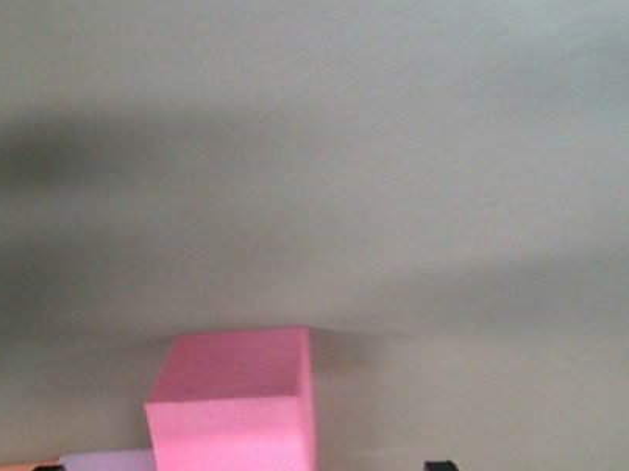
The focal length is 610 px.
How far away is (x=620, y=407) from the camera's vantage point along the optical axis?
284 mm

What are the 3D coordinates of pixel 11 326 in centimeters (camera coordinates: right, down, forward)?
(-14.2, 4.3, 27.5)

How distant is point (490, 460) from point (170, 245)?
186 mm

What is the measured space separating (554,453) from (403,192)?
0.15m

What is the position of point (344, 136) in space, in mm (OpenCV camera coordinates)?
(12, -40, 246)

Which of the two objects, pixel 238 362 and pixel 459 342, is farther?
pixel 459 342

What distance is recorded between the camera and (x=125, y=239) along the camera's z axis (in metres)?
0.26

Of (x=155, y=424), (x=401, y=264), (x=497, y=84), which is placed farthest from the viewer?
(x=401, y=264)

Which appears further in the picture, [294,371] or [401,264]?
[401,264]

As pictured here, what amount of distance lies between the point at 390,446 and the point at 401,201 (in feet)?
0.41

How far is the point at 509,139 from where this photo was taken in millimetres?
246

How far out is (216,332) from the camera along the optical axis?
0.896 ft

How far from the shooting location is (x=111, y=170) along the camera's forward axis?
0.822 feet

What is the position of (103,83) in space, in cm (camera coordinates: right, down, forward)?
(-8.5, -6.1, 23.9)

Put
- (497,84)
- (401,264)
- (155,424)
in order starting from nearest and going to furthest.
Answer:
(155,424)
(497,84)
(401,264)

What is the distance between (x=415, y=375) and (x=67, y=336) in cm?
16.3

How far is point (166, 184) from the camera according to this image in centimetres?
25.2

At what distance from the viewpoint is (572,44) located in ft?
0.77

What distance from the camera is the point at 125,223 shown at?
0.26 m

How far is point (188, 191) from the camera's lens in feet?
0.83

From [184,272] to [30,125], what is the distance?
88mm

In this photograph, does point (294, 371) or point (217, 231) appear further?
point (217, 231)

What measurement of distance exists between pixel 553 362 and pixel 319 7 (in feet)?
0.61
